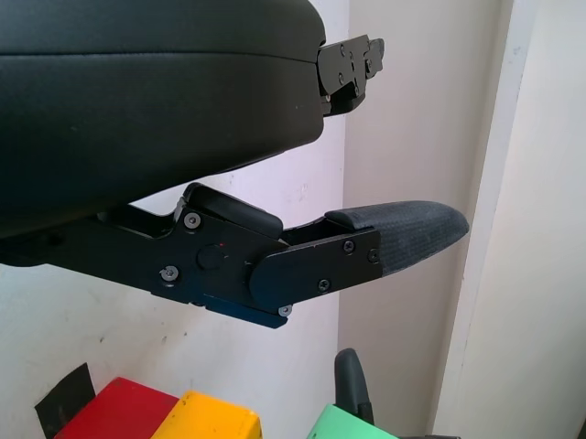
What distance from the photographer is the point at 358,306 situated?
66.4cm

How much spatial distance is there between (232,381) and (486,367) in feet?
1.75

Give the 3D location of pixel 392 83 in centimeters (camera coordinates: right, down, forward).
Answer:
(14.0, -18.7, 49.9)

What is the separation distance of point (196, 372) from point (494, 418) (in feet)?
2.22

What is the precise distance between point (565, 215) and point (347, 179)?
1.046ft

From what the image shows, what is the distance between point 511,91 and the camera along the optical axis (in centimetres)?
42.2

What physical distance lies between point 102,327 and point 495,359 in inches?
26.66

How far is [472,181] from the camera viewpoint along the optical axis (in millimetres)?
512

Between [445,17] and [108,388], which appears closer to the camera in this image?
[108,388]

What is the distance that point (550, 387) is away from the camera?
0.63 meters

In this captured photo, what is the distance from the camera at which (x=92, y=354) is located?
6.94 inches

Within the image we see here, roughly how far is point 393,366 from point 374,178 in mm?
381

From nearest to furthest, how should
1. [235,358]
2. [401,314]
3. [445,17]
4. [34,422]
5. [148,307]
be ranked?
1. [34,422]
2. [148,307]
3. [235,358]
4. [445,17]
5. [401,314]

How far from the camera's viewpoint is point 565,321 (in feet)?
1.90

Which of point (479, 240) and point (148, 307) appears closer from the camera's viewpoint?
point (148, 307)

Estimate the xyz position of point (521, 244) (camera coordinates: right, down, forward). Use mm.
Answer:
(353, 42, 549)

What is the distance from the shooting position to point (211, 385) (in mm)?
290

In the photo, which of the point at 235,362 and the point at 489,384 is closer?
the point at 235,362

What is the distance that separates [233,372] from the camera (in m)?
0.32

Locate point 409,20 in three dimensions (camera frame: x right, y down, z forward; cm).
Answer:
(15.3, -25.7, 46.5)

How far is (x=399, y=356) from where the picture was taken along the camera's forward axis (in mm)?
678

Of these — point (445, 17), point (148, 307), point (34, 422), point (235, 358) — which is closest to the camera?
point (34, 422)

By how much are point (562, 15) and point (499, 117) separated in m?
0.14
